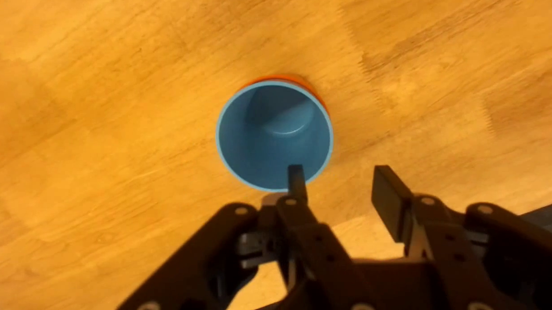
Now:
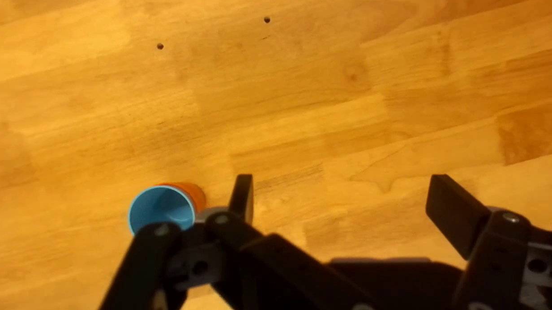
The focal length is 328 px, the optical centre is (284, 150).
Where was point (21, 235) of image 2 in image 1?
[88, 194]
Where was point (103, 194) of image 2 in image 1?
[165, 120]
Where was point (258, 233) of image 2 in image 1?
on the gripper
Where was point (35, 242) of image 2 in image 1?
[108, 198]
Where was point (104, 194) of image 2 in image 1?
[168, 119]
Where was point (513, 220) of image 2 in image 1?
on the gripper
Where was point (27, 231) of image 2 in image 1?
[93, 188]
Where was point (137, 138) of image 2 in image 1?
[183, 19]
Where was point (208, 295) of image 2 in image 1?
[346, 220]
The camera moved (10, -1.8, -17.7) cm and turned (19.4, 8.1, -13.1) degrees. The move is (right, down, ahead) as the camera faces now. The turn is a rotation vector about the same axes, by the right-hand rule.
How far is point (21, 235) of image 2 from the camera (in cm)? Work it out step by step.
In image 1: (88, 194)
Lens distortion: small
With the camera's turn undone = (88, 194) rotated by (-19.4, -8.1, 13.1) degrees = (-24, 264)
Parallax in x = -24 - 21 = -45 px
Pixels from centre = -24 - 284 = -308 px
Depth = (focal length · move right - pixels from centre · move ahead) / parallax = (328 · 10 - (-308) · (-17.7)) / (-45) = (3280 - 5451.6) / (-45) = -2171.6 / (-45) = 48.3 cm
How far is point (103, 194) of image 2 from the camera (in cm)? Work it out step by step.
In image 1: (165, 120)
Lens distortion: small
With the camera's turn undone = (165, 120) rotated by (-19.4, -8.1, 13.1) degrees = (105, 199)
Parallax in y = 199 - 194 = 5 px, too small to triangulate
Estimated depth ≈ 47.9 cm
